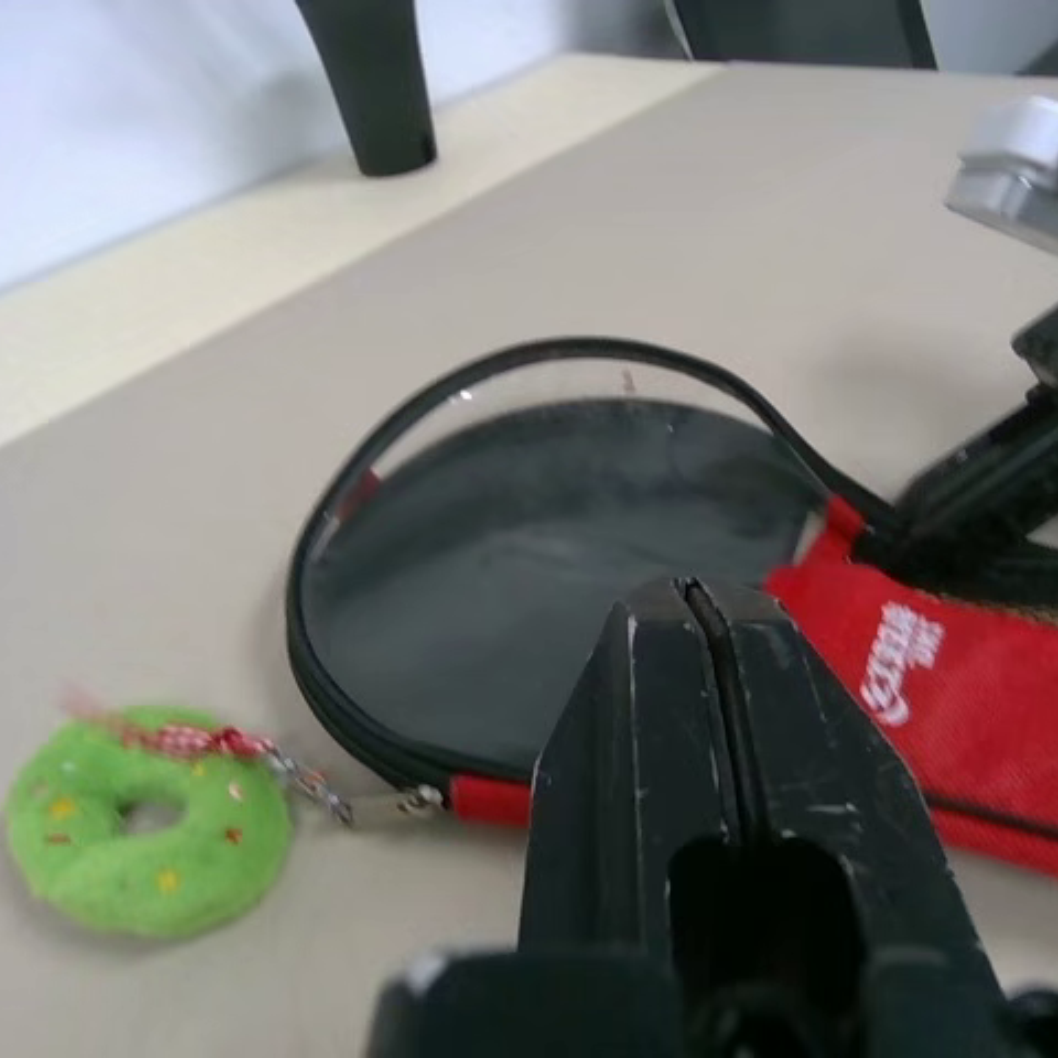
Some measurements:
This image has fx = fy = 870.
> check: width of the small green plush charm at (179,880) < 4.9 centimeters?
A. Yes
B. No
B. No
